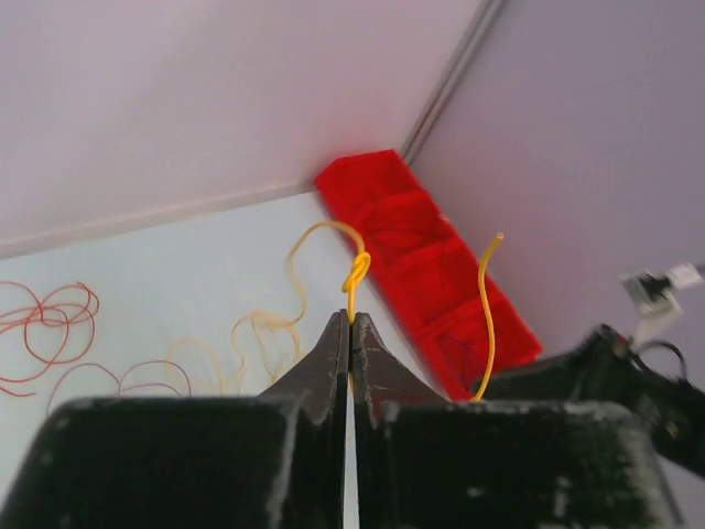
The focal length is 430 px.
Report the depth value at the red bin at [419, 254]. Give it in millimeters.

~753 millimeters

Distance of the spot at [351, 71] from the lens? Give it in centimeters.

~68.0 centimeters

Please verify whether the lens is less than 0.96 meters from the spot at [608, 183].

Yep

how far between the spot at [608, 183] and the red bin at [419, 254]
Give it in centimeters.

~31.5 centimeters

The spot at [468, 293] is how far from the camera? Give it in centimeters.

~81.2 centimeters

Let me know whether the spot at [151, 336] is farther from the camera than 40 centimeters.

Yep

